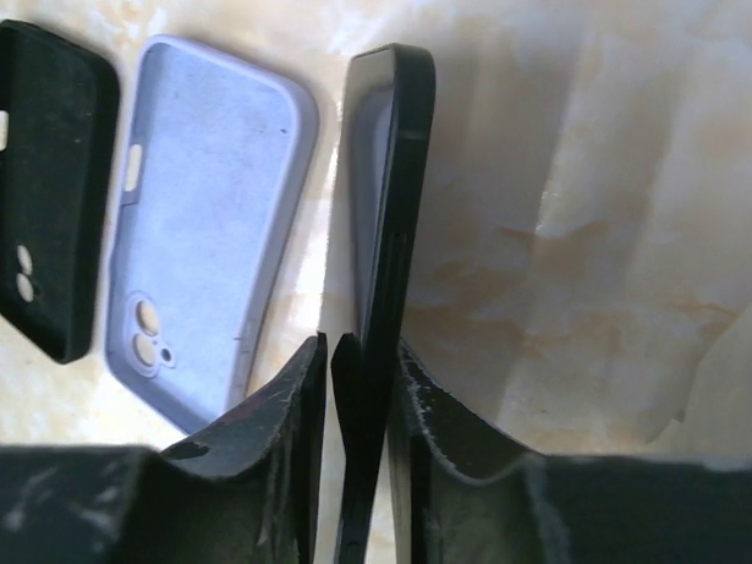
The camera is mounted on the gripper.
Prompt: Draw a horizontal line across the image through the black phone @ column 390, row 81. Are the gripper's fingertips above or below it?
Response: below

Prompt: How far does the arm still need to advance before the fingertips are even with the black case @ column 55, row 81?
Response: 13 cm

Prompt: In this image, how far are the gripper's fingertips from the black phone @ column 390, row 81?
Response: 8 cm

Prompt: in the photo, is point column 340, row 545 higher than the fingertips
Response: no

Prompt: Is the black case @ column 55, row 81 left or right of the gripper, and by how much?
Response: 13 cm to the left

